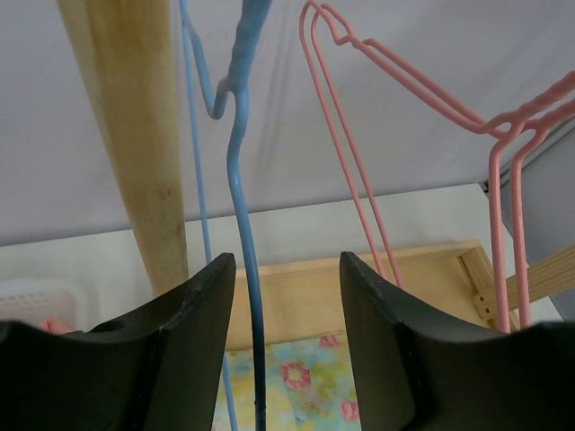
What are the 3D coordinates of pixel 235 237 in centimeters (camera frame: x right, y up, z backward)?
(-8.8, -4.2, -61.5)

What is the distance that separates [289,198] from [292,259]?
113mm

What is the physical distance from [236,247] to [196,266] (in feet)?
0.244

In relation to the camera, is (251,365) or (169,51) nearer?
(169,51)

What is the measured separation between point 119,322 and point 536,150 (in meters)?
0.876

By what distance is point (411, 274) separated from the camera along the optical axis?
0.644m

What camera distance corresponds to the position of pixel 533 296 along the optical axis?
53.2cm

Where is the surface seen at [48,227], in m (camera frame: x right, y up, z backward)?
(-0.356, -0.023, -0.527)

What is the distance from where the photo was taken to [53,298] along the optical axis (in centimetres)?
42.7

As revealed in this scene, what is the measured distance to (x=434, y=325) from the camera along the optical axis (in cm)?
7.3

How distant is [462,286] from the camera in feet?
2.151

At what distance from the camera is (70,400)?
0.045 m

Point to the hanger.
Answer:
(235, 180)

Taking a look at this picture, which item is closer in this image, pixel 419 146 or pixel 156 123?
pixel 156 123

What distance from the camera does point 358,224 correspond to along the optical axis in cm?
68.5

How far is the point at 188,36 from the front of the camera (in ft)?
1.082

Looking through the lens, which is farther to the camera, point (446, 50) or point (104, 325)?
point (446, 50)

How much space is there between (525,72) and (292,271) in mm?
459
